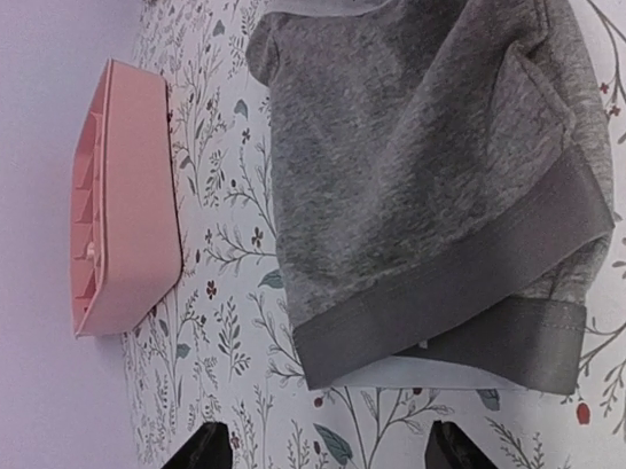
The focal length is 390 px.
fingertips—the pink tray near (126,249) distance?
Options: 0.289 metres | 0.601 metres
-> 0.289 metres
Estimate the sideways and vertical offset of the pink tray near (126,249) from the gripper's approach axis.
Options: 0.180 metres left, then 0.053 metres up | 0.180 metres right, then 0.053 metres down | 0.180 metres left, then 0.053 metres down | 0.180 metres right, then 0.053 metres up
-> 0.180 metres left, then 0.053 metres down
